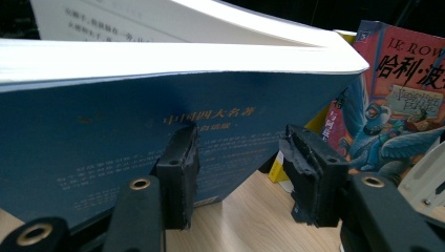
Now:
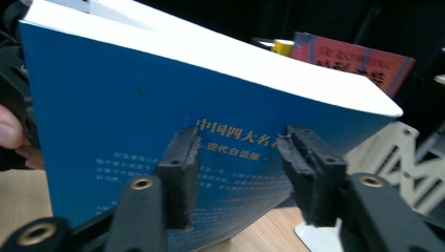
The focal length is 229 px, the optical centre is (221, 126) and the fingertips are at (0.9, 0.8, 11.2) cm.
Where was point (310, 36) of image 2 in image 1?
[381, 25]
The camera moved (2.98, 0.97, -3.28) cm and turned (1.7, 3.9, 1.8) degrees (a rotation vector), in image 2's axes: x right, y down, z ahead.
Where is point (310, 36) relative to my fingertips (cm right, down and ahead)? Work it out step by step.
Match in image 1: (381, 25)
Lens distortion: small
With the camera's turn undone = (381, 25) rotated by (-1.7, -3.9, -1.8) degrees = (354, 33)
Shift in x = 354 − 310 = 44 px
Pixels from centre = 354 − 221 = 133 px
Depth = (focal length × move right − pixels from centre × move ahead) ÷ shift = (229 × 2.98 − 133 × (-3.28)) ÷ 44 = (682.42 − (-436.24)) ÷ 44 = 1118.66 ÷ 44 = 25.4 cm
Right of the camera ≈ 10.0 cm
Down from the camera ≈ -10.2 cm
From the fingertips = (right, down, depth) − fingertips = (10.0, -10.2, 25.4) − (0.9, 0.8, 11.2) = (9.1, -11.0, 14.2) cm
Between the fingers? no
